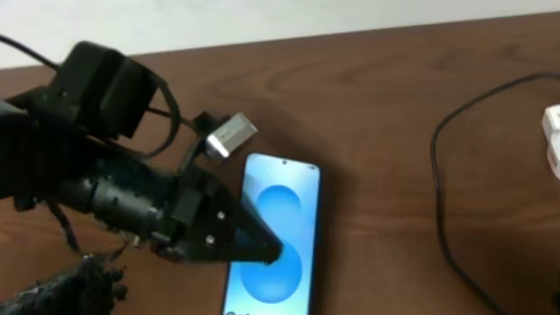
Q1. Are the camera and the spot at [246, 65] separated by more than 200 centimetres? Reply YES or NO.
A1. NO

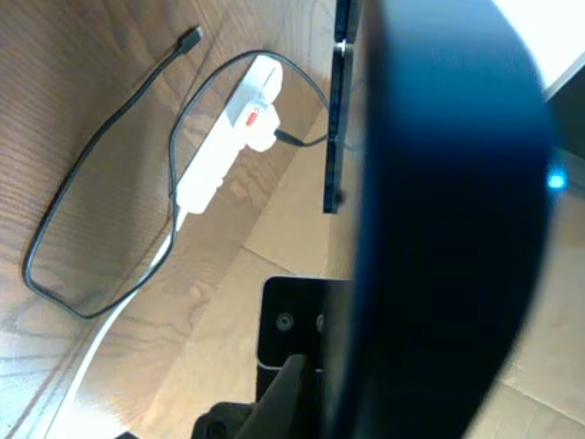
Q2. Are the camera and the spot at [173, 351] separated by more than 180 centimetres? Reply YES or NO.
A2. NO

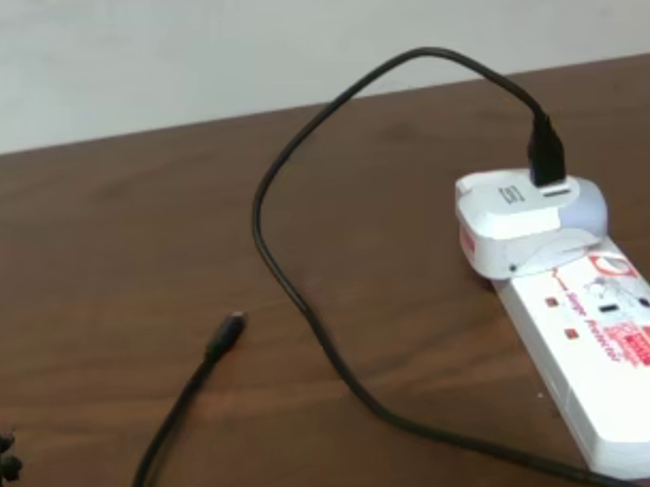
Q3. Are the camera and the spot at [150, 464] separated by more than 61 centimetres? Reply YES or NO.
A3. NO

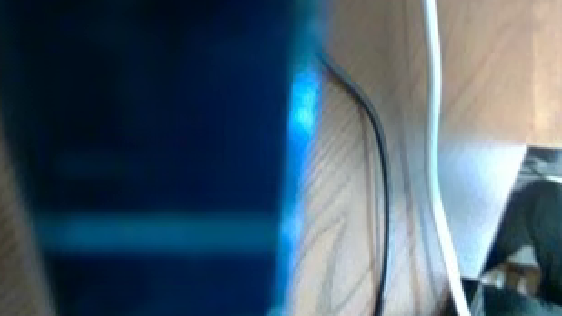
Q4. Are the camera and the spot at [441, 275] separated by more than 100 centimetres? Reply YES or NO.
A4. NO

